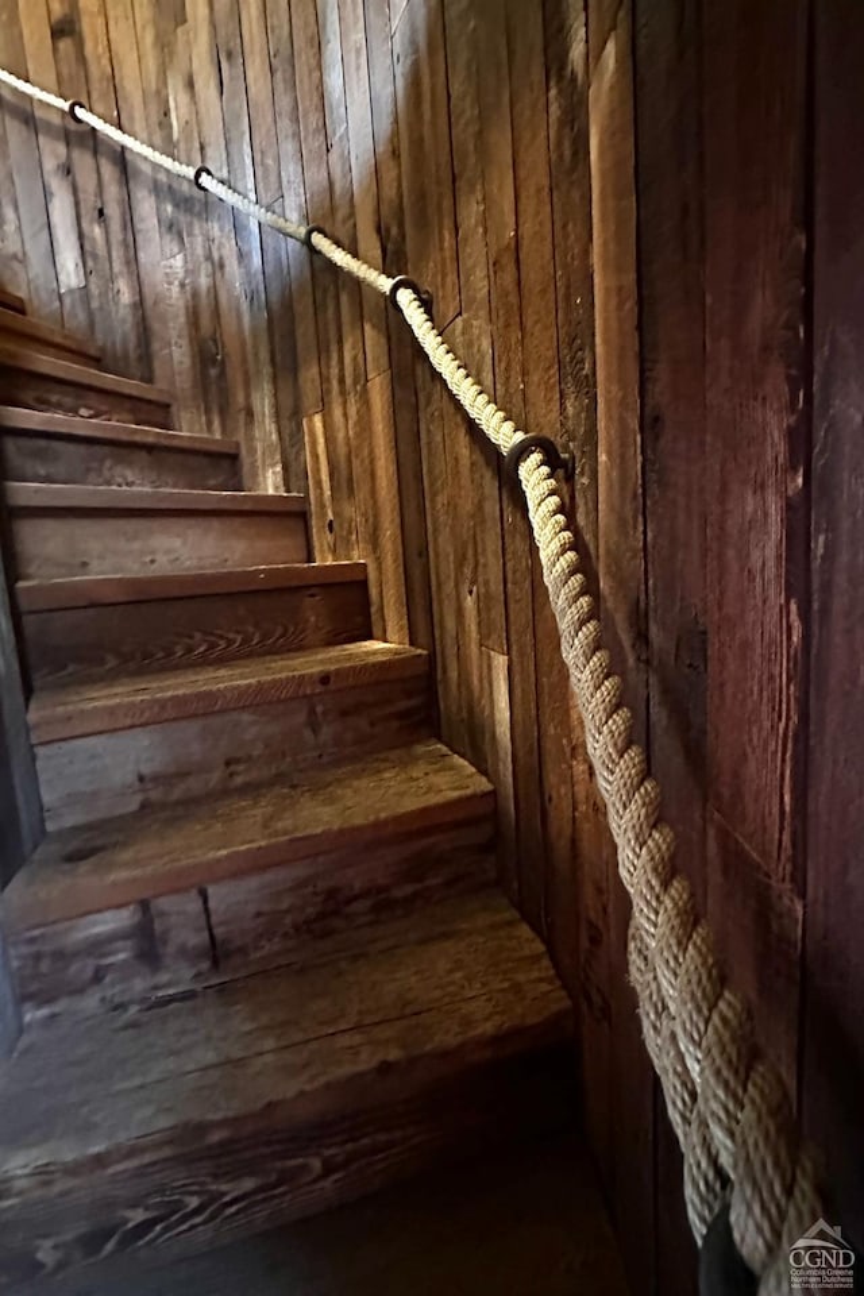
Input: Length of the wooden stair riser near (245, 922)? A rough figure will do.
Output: It comes to about 74 cm.
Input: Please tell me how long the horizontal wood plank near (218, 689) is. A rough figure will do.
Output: It's 70 cm long.
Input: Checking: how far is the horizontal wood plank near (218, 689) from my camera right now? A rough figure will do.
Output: That's 131 cm.
